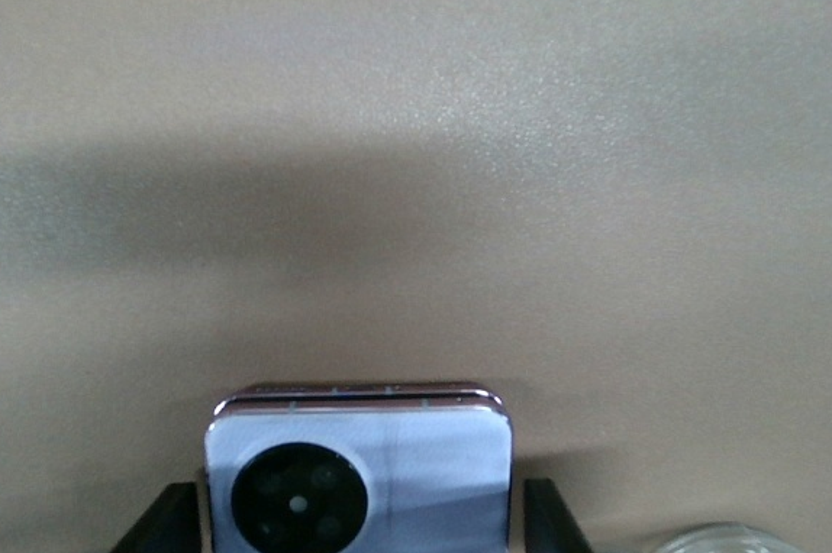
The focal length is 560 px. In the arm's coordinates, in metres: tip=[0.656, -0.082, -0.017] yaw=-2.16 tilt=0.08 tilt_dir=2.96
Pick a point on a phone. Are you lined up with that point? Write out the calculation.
Phone: at (360, 523)
Going straight down, the gripper lands at: (362, 491)
Error right in the image ≈ 0.000 m
Error up in the image ≈ 0.007 m, after correcting for the viewing angle (in raw pixels, the point is below the landing spot)
Image right, in the arm's axes = (cos(yaw), sin(yaw)) = (cos(-2.16), sin(-2.16)) = (-0.556, -0.831)
Image up, in the arm's axes = (-sin(yaw), cos(yaw)) = (0.831, -0.556)
Move = error right × image right + error up × image up = 0.000 × (-0.556, -0.831) + 0.007 × (0.831, -0.556) = (0.006, -0.004) m
New position = tip + move = (0.656, -0.082) + (0.006, -0.004) = (0.662, -0.086) m
Distance to move = √(0.006² + (-0.004)²) = 0.007 m
Lined up (within 0.02 m)? 0.007 < 0.02, so yes
